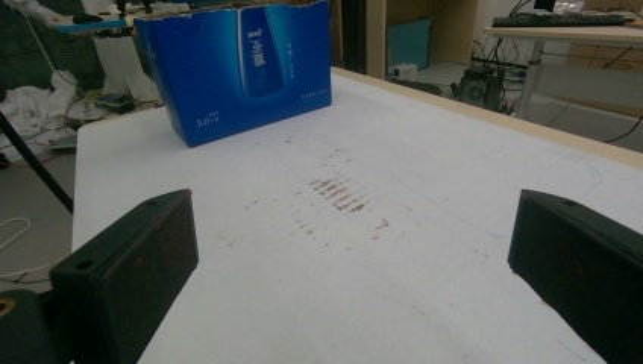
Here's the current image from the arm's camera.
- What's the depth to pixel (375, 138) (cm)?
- Around 40.8 centimetres
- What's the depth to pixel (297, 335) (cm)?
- Around 19.6 centimetres
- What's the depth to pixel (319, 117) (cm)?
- Around 48.2 centimetres
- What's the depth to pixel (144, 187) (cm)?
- Around 37.0 centimetres
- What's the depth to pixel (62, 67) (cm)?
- Around 287.5 centimetres
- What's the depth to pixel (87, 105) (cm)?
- Around 294.7 centimetres
